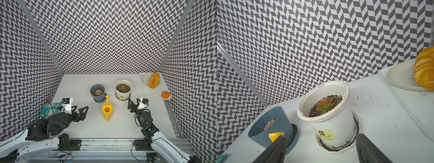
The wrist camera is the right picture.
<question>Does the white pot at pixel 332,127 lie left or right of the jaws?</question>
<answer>Right.</answer>
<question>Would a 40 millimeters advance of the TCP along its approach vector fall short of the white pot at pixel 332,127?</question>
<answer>Yes</answer>
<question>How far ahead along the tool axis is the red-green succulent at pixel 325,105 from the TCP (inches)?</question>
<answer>Estimated 6 inches.</answer>
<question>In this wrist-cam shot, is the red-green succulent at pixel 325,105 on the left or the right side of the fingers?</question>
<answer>My answer: right.</answer>
